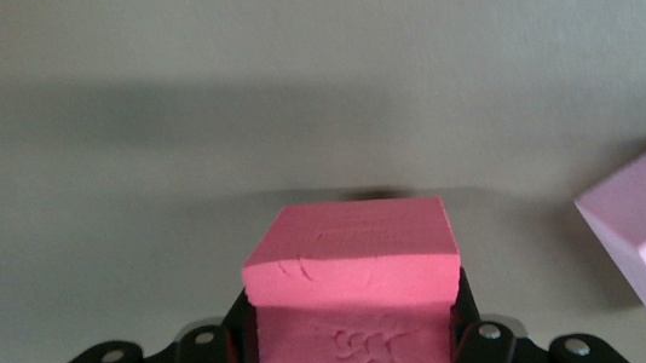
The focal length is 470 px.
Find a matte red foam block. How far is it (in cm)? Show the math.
Pixel: (353, 282)
Edge pixels: (251, 301), (454, 301)
Size in the image = 454 - 251 = 203 px
Physical size ~ 5.7 cm
Distance = focal length * physical size / size in the image = 470 * 5.7 / 203 = 13.2 cm
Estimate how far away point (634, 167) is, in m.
0.204
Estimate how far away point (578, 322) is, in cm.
21.9
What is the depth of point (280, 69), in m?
0.211
